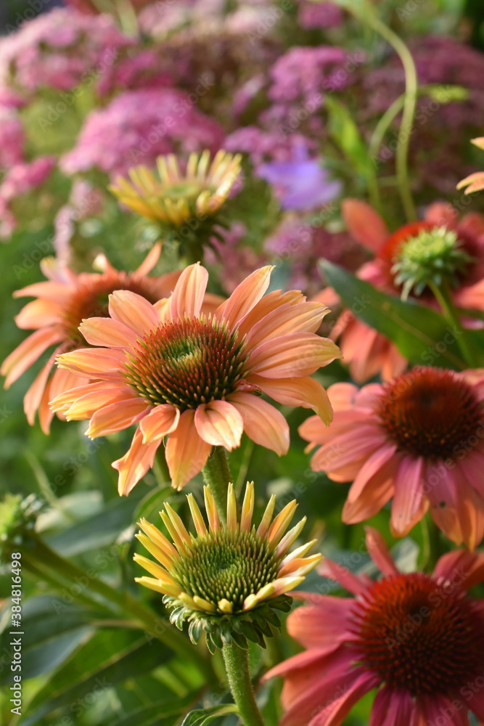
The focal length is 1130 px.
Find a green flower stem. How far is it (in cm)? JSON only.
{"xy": [114, 597], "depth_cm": 39.8}
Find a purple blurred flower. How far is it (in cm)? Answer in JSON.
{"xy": [300, 182], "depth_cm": 59.8}
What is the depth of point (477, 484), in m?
0.36
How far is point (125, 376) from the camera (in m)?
0.32
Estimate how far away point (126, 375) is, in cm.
31.5
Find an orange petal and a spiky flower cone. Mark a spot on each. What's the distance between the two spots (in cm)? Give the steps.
Orange petal: pixel (292, 356), depth ≈ 29.9 cm
Spiky flower cone: pixel (226, 569), depth ≈ 29.0 cm
Difference in the image plane ≈ 5.8 cm
Depth difference = 29.9 - 29.0 = 0.9 cm
Total distance = √(difference in the image plane² + depth difference²) = √(5.8² + 0.9²) = 5.9 cm
